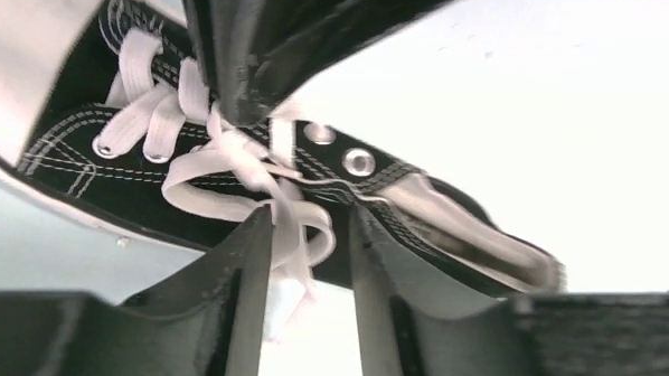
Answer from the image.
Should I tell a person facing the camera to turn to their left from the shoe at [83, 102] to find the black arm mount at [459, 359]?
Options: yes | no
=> yes
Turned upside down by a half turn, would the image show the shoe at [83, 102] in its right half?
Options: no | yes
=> yes
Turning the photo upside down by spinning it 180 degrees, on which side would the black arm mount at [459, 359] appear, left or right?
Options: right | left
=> left
